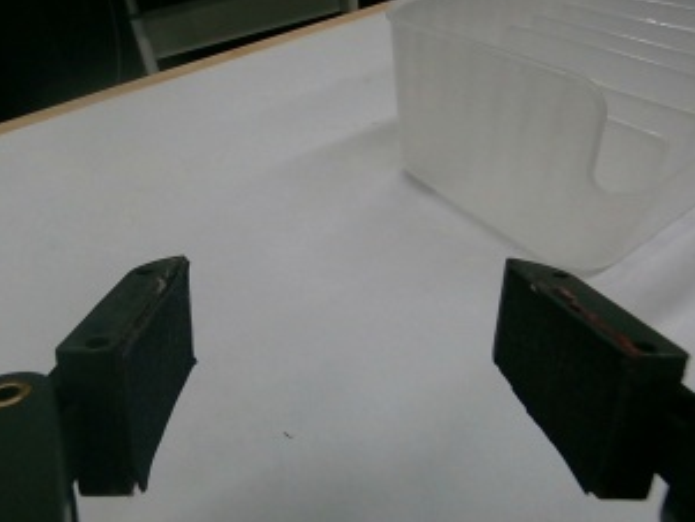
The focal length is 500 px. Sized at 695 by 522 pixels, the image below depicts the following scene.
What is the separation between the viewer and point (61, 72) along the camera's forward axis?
5.006ft

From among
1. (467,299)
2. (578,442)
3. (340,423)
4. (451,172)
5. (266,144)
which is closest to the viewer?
(578,442)

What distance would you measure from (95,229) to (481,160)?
0.722 feet

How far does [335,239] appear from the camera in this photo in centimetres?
27.2

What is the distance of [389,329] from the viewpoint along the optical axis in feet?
0.742

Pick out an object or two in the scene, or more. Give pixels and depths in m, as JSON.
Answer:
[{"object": "tray wall", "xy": [522, 148], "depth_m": 0.223}]

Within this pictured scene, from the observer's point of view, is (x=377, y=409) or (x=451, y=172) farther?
(x=451, y=172)

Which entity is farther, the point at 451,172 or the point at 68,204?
the point at 68,204

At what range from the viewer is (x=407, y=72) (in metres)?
0.255

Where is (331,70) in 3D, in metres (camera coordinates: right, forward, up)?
(-0.015, 0.431, 0.163)

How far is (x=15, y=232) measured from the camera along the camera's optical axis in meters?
0.290

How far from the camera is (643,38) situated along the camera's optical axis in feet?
1.092

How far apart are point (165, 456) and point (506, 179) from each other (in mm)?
190

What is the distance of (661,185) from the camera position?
8.37 inches

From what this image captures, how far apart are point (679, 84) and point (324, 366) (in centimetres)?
27.2

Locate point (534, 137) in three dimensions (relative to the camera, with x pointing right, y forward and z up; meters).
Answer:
(0.076, 0.215, 0.051)

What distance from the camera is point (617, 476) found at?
0.077 m

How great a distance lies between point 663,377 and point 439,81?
0.197 m
